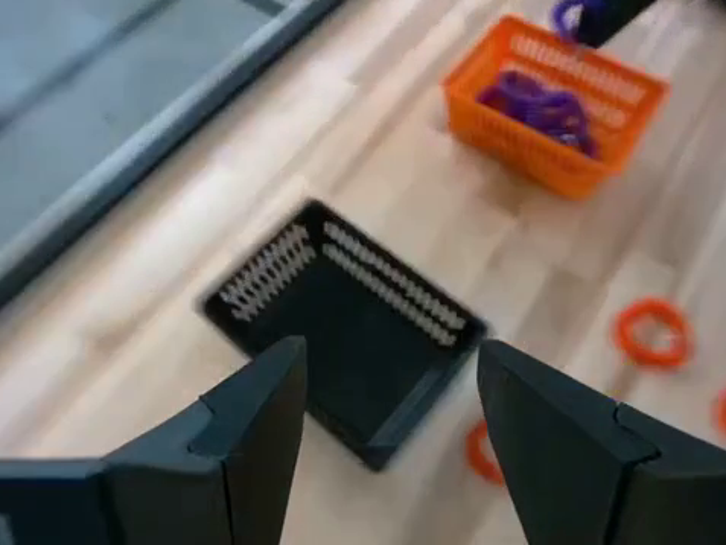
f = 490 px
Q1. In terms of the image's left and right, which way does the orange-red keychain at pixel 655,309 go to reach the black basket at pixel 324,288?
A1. left

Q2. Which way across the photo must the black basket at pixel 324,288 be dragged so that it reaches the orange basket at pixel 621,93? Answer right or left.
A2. right

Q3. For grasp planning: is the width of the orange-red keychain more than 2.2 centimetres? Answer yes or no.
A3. Yes.

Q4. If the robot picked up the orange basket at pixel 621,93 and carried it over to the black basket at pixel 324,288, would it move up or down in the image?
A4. down

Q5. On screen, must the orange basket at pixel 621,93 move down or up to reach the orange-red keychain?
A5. down

